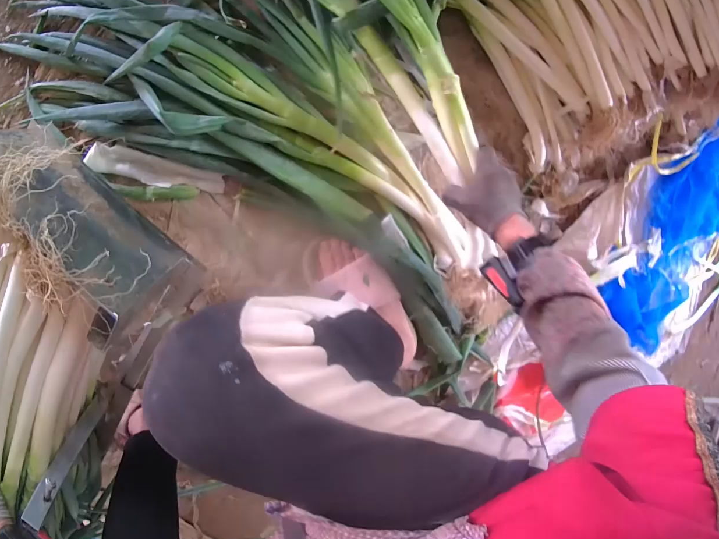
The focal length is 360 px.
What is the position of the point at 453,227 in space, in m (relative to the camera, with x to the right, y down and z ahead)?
(0.145, -0.065, 0.539)

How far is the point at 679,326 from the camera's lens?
30.19 inches

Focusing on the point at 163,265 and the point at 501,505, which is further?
the point at 163,265

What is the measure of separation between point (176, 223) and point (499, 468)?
1.832 ft

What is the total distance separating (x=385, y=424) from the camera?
21.5cm

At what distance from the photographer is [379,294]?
538mm

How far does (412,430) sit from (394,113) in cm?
45.9

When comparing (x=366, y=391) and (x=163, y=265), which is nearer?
(x=366, y=391)

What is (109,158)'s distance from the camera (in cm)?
45.6

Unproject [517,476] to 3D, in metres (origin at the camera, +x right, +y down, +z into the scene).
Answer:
(0.148, 0.194, 0.271)

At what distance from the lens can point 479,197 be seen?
16.43 inches

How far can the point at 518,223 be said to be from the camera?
0.397 metres

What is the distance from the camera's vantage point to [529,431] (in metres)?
0.781

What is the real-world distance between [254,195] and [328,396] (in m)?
0.406

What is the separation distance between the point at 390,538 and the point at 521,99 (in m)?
0.629

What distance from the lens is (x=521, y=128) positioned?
55.1 cm

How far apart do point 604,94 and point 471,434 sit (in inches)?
20.77

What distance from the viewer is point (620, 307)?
615 millimetres

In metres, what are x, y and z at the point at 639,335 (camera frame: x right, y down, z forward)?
(0.713, 0.159, 0.694)

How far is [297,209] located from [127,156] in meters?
0.301
